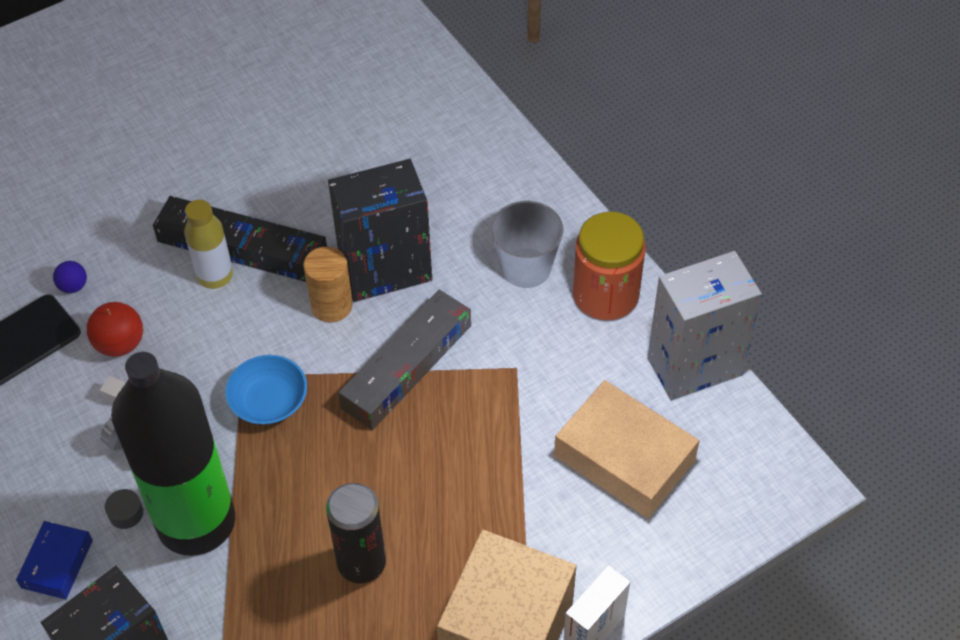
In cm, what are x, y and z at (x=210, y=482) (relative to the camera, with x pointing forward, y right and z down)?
(157.4, -27.6, 16.6)

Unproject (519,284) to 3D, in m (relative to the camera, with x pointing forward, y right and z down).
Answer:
(1.859, 0.048, -0.043)

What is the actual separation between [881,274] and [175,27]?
149.8cm

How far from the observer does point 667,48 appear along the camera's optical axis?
10.893ft

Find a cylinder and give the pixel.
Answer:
(328, 284)

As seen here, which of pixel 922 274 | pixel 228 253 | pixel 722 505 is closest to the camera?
pixel 722 505

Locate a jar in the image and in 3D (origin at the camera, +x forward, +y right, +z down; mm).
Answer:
(608, 265), at (1747, 146, -62)

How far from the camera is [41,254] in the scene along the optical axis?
6.242 feet

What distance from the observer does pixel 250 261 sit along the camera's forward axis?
6.155 ft

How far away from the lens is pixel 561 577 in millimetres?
1537

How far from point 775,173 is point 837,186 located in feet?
0.413

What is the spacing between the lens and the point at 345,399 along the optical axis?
1738 mm

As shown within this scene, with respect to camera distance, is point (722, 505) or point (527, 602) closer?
point (527, 602)

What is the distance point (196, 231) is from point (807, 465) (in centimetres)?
74.8

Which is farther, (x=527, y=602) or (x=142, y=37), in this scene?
(x=142, y=37)

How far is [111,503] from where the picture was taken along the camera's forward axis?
1681 mm

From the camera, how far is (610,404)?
5.630 ft

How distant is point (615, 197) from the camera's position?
3.086 meters

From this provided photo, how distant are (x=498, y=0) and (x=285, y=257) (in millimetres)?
1705
